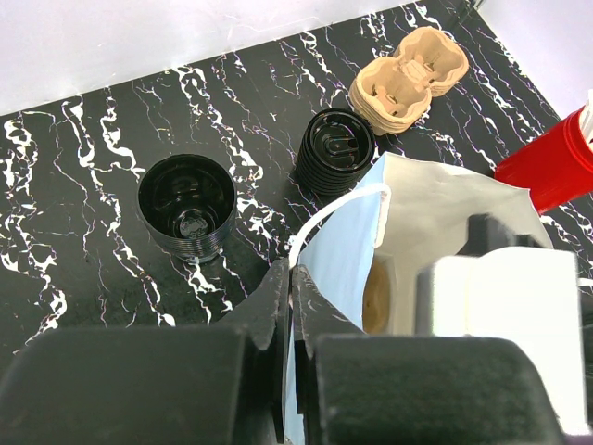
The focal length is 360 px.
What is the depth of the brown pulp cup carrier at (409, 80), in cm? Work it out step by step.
Real size ≈ 9.7 cm
Edge pixels: (387, 56), (429, 103)
Size in pixels = √((429 - 387)² + (103 - 56)²) = 63 px
Depth = focal length × real size / size in pixels = 360 × 9.7 / 63 = 55.4 cm
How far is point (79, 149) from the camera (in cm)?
47.0
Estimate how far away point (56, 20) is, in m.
0.393
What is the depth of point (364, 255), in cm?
21.0
